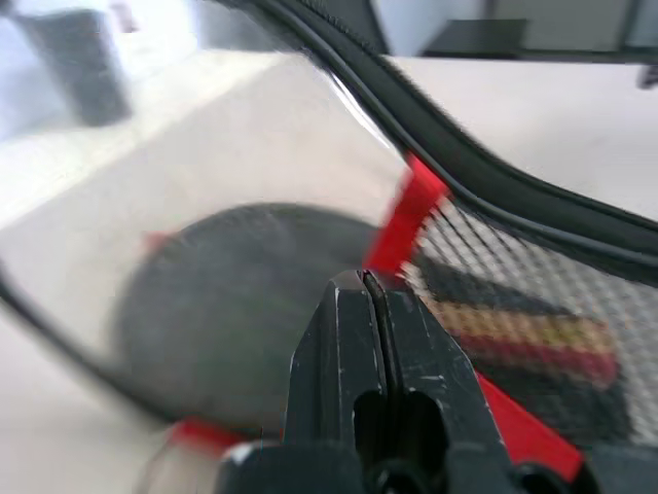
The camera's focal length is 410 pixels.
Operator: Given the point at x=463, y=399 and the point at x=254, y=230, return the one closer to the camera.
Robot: The point at x=463, y=399.
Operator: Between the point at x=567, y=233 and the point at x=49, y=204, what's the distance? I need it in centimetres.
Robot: 45.4 cm.
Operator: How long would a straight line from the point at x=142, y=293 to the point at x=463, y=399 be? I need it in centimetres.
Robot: 25.2 cm.
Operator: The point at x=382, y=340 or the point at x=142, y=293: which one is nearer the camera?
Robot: The point at x=382, y=340.
